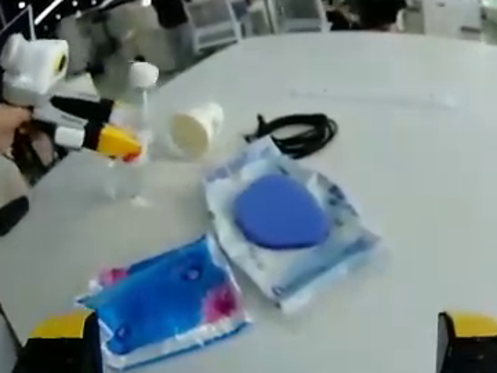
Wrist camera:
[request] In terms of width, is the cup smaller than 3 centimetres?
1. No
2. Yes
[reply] 1
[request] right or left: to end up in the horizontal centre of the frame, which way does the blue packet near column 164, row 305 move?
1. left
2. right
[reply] 2
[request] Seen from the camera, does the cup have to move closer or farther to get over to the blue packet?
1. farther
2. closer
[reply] 2
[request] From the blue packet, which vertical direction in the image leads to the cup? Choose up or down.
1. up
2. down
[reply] 1
